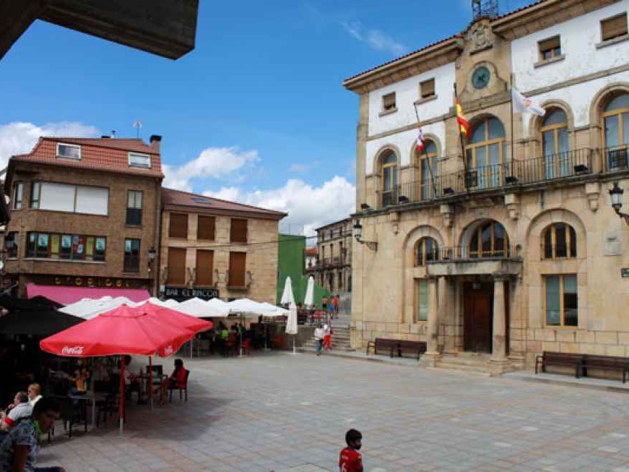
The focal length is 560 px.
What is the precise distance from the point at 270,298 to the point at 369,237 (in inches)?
525

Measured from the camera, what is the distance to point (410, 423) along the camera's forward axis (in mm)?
10960

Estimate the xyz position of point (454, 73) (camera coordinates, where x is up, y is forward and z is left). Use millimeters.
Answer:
(6611, 22849, -5701)

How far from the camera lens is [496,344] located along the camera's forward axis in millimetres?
18894

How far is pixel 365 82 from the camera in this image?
86.1 feet

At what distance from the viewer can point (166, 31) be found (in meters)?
4.79

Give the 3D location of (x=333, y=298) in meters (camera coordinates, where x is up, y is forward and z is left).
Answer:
(-4.86, 43.99, -1.53)

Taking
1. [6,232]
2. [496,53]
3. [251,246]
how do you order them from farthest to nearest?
1. [251,246]
2. [6,232]
3. [496,53]

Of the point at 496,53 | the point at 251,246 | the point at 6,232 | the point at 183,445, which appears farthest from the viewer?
the point at 251,246

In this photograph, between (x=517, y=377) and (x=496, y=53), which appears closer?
(x=517, y=377)

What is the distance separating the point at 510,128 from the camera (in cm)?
2066

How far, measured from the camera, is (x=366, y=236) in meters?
25.5

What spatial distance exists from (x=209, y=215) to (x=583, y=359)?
959 inches

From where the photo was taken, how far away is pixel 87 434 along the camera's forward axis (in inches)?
399

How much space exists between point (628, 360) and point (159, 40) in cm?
1656

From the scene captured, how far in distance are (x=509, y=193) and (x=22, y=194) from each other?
83.0 ft

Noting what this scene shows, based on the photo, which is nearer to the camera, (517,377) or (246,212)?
(517,377)

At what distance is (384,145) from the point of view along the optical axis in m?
25.3

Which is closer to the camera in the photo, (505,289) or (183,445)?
(183,445)

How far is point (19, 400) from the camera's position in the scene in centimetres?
847

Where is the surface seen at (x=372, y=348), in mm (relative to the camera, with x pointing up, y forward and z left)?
(-4825, 24223, -2522)

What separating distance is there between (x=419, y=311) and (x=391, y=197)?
17.0 feet

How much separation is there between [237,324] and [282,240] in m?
12.4
